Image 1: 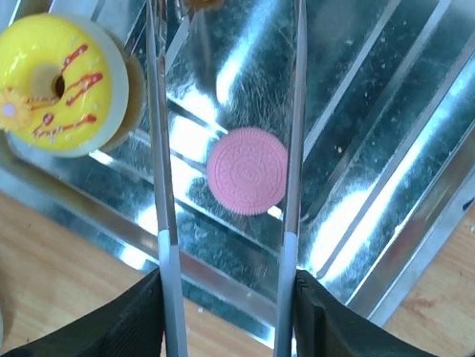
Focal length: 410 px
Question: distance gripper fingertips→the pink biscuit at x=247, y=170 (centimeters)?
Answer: About 8.3 centimeters.

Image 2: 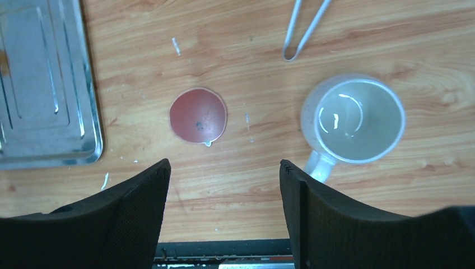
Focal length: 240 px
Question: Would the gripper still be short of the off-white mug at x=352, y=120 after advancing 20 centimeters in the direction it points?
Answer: No.

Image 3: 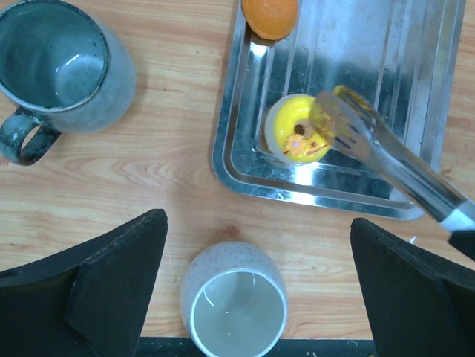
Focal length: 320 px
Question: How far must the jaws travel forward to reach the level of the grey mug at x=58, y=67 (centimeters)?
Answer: About 18.4 centimeters.

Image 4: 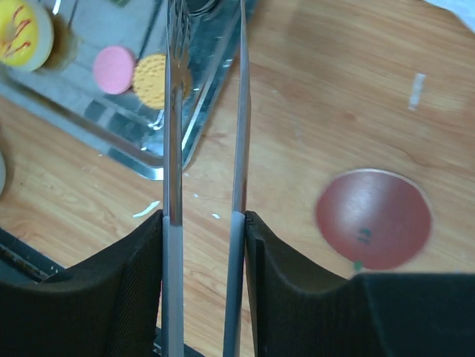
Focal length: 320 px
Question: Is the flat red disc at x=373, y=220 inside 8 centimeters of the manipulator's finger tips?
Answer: No.

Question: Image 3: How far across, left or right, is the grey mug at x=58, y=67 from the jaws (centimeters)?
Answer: Left: 18.9 centimeters.

